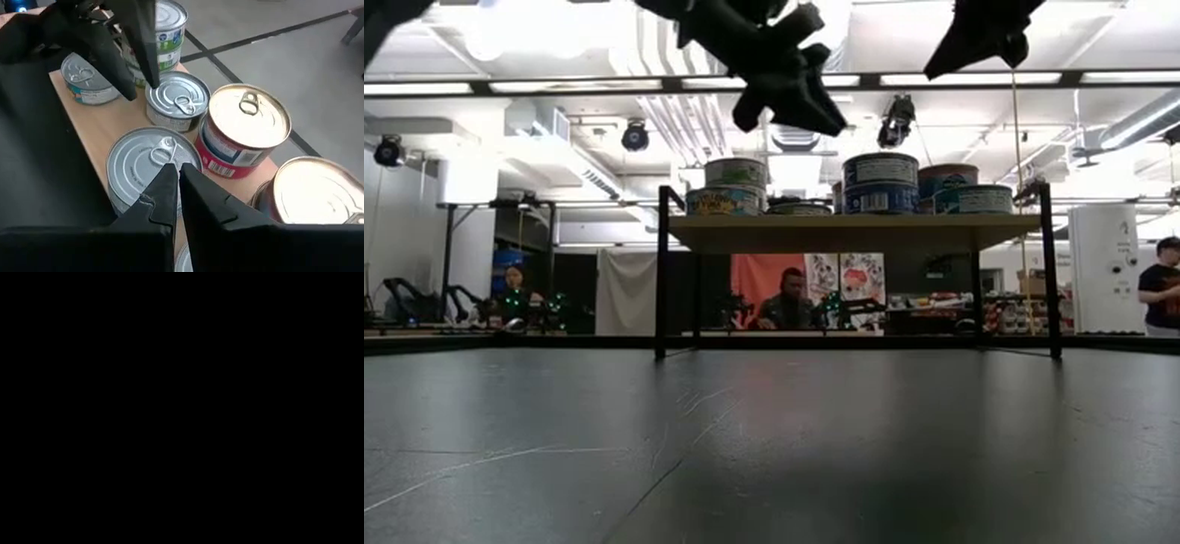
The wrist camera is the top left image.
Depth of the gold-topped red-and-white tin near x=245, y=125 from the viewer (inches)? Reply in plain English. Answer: The z-distance from the camera to the gold-topped red-and-white tin near x=245, y=125 is 9.9 inches.
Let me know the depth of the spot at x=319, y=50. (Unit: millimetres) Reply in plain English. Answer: The depth of the spot at x=319, y=50 is 2304 millimetres.
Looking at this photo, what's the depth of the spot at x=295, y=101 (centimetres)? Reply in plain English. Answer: The spot at x=295, y=101 has a depth from the camera of 184.9 centimetres.
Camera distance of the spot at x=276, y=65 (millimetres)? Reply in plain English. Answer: Along the camera's viewing axis, the spot at x=276, y=65 is 2093 millimetres out.
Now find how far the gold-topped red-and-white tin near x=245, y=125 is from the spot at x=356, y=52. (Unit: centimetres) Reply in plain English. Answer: The segment joining the spot at x=356, y=52 and the gold-topped red-and-white tin near x=245, y=125 has a length of 271.2 centimetres.
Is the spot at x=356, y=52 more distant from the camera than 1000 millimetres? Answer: Yep.
